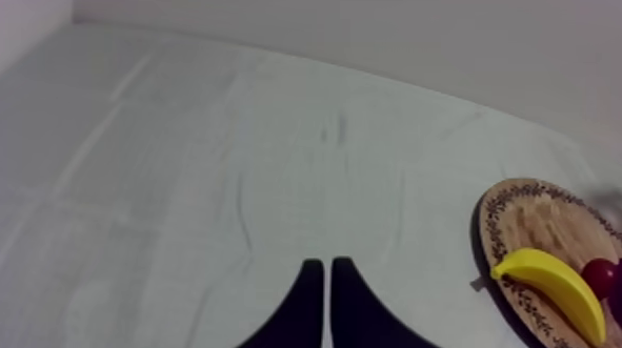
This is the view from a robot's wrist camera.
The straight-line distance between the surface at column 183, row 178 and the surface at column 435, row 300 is twenty-seven centimetres.
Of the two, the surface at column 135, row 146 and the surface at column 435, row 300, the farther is the surface at column 135, row 146.
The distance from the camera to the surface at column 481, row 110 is sixty-six centimetres.
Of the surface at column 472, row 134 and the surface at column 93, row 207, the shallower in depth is the surface at column 93, row 207.
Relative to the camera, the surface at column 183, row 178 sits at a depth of thirty-nine centimetres.
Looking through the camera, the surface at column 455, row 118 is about sixty-one centimetres away.
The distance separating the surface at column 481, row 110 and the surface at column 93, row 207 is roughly sixty-one centimetres.
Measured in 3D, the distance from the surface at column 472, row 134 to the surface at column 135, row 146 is forty-seven centimetres.
